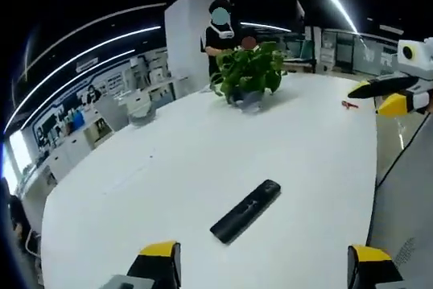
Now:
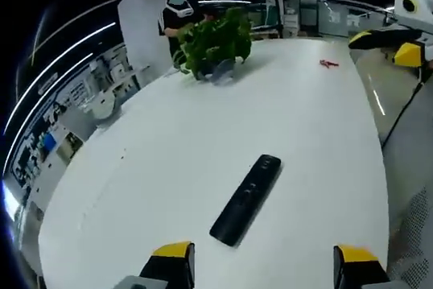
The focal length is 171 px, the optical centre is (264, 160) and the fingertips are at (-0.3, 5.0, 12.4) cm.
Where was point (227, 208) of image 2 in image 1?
[228, 215]
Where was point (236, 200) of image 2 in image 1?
[236, 211]
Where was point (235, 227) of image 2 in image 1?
[231, 230]
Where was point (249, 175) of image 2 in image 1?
[252, 194]
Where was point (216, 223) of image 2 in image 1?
[216, 224]
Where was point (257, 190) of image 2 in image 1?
[255, 205]
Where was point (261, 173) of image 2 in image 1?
[262, 193]
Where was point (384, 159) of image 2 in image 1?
[374, 199]
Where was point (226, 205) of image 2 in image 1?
[228, 213]
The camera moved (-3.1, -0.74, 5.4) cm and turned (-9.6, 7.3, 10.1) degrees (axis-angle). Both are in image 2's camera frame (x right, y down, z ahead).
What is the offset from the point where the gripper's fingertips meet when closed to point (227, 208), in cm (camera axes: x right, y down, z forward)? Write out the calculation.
Same point in image 1: (228, 215)
Lens distortion: too large to triangulate
Estimated depth: about 21.6 cm
Right of the camera: about -5.0 cm
Down from the camera: about 6.4 cm
From the fingertips = (right, down, depth) - fingertips = (-5.0, 6.4, 21.6) - (-0.3, 5.0, 12.4) = (-4.7, 1.4, 9.2) cm
Is that point where the fingertips would close? no
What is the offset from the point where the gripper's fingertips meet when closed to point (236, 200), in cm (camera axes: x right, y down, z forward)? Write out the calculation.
Same point in image 1: (236, 211)
Lens distortion: small
Without the rotation = (236, 211) rotated by (9.6, -7.3, -10.1) degrees = (222, 188)
Disparity in x = 222 - 236 = -14 px
Pixels from centre = 222 - 264 = -42 px
Depth = (focal length * move right - pixels from centre * move ahead) / disparity = (171 * (-3.1) - (-42) * 5.4) / (-14) = (-530.1 - (-226.8)) / (-14) = -303.3 / (-14) = 21.7 cm
Right of the camera: about -3.7 cm
Down from the camera: about 5.3 cm
From the fingertips = (right, down, depth) - fingertips = (-3.7, 5.3, 21.7) - (-0.3, 5.0, 12.4) = (-3.4, 0.3, 9.3) cm
Is that point where the fingertips would close? no
